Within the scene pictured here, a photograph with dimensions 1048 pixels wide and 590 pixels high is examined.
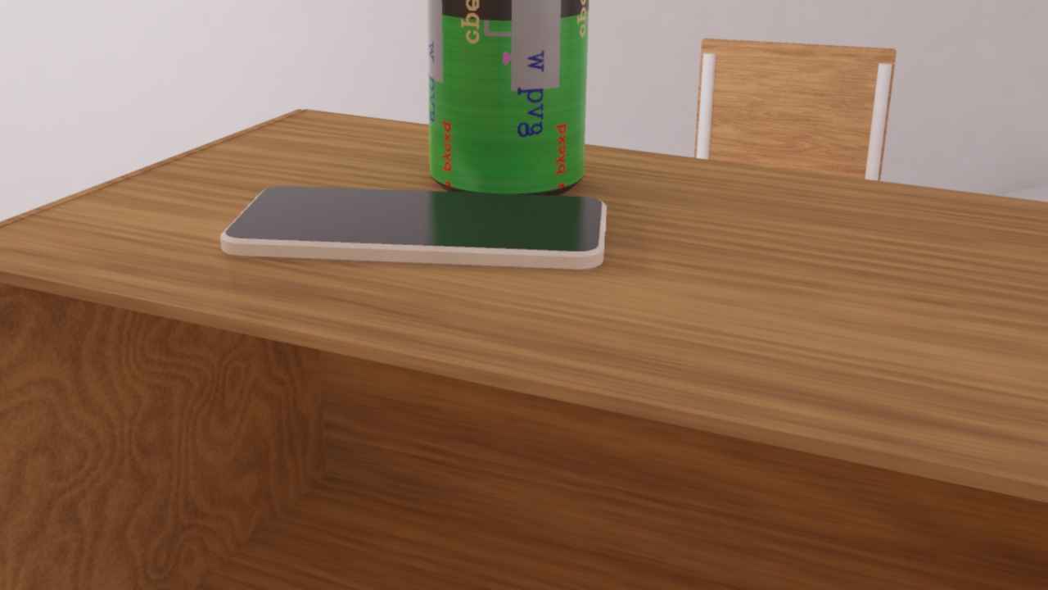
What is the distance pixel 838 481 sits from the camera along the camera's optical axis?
0.661 metres

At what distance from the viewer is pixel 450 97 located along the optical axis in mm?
552

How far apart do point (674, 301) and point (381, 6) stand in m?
2.705

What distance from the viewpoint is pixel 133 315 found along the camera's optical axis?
610 mm

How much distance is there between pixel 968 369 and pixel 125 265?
31.4 centimetres

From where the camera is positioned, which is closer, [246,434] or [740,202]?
[740,202]

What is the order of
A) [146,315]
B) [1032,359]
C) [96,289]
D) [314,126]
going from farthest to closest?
1. [314,126]
2. [146,315]
3. [96,289]
4. [1032,359]

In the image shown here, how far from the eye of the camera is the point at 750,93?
276.3 centimetres

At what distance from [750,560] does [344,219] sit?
1.088ft

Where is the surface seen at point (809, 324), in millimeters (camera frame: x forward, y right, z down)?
(437, 101, 10)

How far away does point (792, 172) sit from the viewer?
2.010 ft

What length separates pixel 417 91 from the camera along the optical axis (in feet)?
10.371

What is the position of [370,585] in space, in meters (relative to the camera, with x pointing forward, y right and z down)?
(0.700, -0.087, 0.165)

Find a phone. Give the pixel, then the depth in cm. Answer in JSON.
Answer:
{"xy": [421, 228], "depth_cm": 50.3}

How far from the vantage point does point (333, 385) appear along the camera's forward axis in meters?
0.783

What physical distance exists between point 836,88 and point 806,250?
2.321 m

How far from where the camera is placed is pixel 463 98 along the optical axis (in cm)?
54.7

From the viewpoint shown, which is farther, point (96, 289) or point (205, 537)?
point (205, 537)
